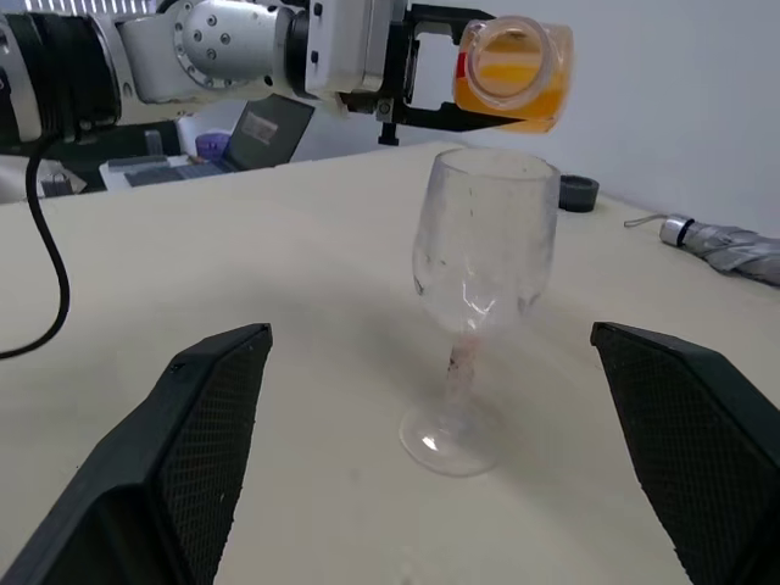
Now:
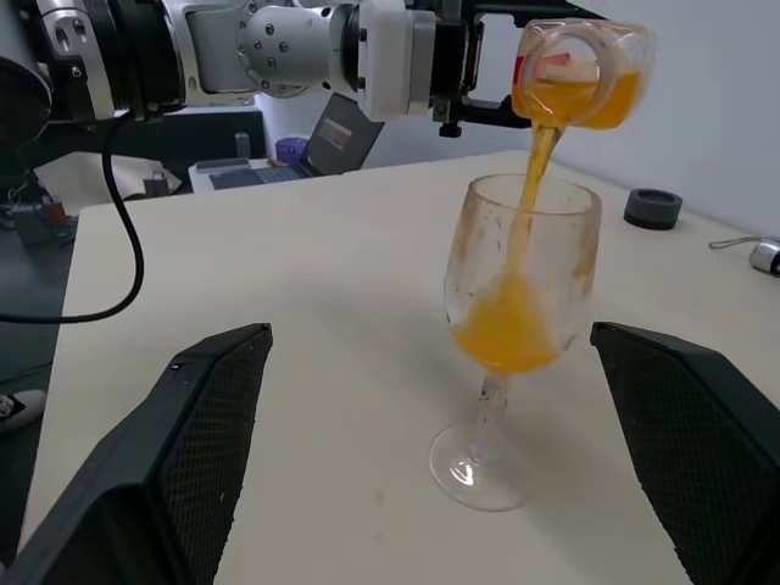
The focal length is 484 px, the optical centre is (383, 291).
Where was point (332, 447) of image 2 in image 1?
[301, 433]
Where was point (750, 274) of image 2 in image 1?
[660, 249]
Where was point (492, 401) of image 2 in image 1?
[461, 369]
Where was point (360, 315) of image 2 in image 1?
[311, 303]
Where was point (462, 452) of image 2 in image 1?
[431, 424]
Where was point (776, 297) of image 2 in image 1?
[684, 267]
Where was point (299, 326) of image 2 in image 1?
[249, 317]
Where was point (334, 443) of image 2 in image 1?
[302, 428]
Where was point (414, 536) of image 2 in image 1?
[395, 508]
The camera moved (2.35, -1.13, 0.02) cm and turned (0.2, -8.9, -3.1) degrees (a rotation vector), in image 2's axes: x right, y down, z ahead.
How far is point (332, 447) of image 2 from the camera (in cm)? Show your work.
Match in image 1: (301, 433)
Lens distortion: small
Without the rotation = (301, 433) rotated by (-0.2, 8.9, 3.1) degrees = (369, 430)
Parallax in x = 369 − 332 = 37 px
Pixels from centre = 369 − 383 = -14 px
Depth = (focal length × move right − pixels from centre × move ahead) ÷ parallax = (484 × 2.35 − (-14) × 0.02) ÷ 37 = (1137.4 − (-0.28)) ÷ 37 = 1137.68 ÷ 37 = 30.7 cm
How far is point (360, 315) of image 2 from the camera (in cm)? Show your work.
Match in image 1: (311, 303)
Lens distortion: small
Without the rotation = (311, 303) rotated by (-0.2, 8.9, 3.1) degrees = (386, 303)
Parallax in x = 386 − 360 = 26 px
Pixels from centre = 386 − 383 = 3 px
Depth = (focal length × move right − pixels from centre × move ahead) ÷ parallax = (484 × 2.35 − 3 × 0.02) ÷ 26 = (1137.4 − 0.06) ÷ 26 = 1137.34 ÷ 26 = 43.7 cm
